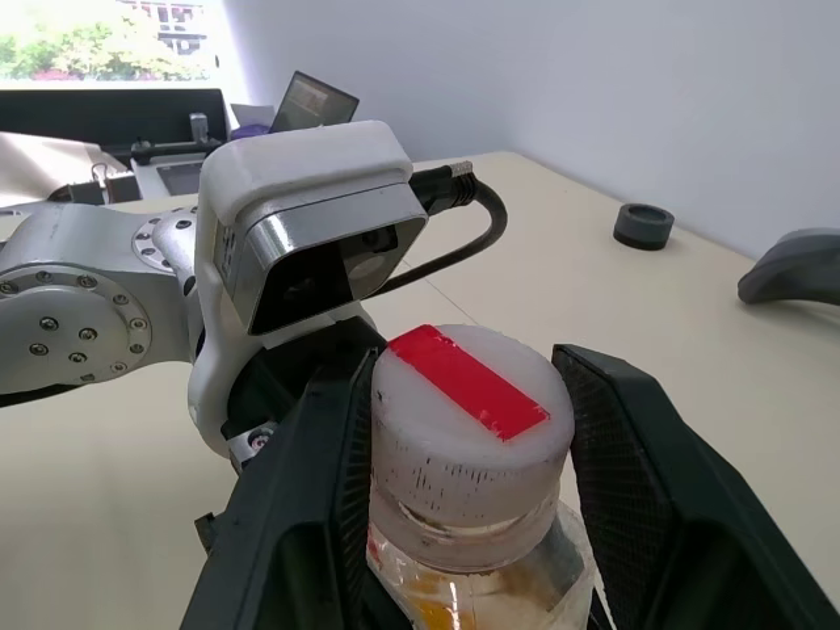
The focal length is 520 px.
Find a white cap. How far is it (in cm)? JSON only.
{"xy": [465, 479], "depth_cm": 8.3}
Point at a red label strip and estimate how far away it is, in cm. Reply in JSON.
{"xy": [465, 379], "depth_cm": 9.5}
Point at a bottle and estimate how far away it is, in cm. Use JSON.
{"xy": [477, 547], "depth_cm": 9.3}
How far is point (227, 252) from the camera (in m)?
0.117
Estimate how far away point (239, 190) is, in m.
0.102
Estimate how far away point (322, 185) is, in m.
0.109
